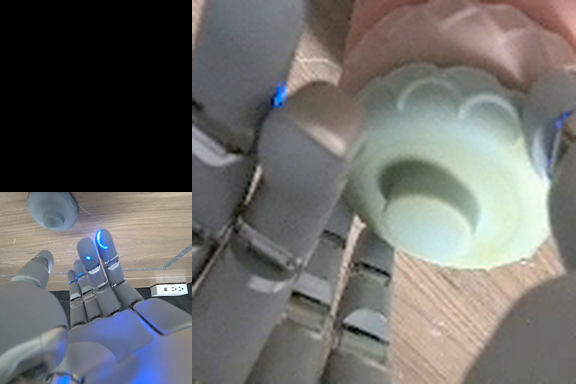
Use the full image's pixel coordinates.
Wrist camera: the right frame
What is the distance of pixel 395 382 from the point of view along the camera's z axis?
0.436m

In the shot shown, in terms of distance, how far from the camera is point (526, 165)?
0.439 ft

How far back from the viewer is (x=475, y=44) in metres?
0.135

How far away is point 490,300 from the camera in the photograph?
0.312 meters

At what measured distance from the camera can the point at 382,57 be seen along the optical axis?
14.2 centimetres

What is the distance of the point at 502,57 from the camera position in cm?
13.4

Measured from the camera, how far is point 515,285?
29.5 cm

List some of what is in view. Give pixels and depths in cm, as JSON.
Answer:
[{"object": "pale green disk", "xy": [451, 165], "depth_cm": 13.7}]
